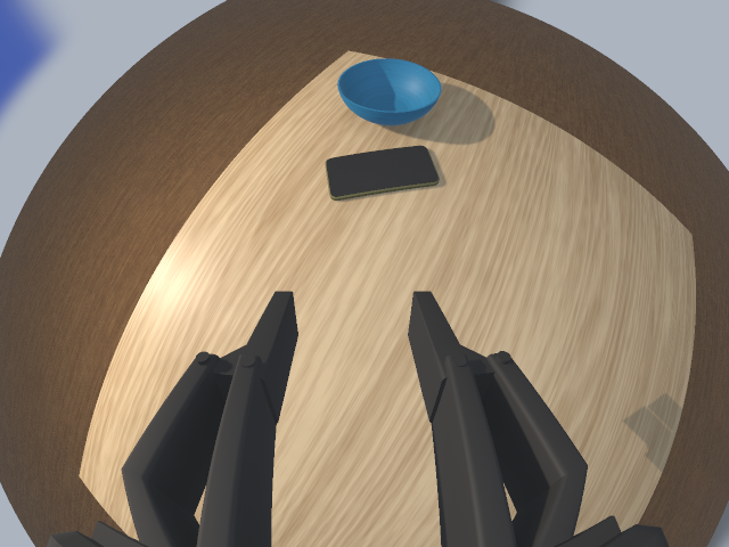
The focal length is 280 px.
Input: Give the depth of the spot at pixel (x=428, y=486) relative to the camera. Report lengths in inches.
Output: 10.3
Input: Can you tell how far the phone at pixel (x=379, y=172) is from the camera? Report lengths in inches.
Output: 15.0
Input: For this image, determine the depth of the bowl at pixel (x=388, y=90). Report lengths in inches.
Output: 17.4
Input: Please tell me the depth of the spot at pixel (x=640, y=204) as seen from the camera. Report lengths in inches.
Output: 14.6
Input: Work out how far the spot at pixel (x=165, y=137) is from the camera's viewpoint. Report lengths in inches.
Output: 62.5
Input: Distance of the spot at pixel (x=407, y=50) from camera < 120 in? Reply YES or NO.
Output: YES.
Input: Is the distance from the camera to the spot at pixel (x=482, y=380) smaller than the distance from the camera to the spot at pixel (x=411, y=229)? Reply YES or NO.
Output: YES.
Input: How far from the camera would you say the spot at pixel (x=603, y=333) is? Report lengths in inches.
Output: 12.0
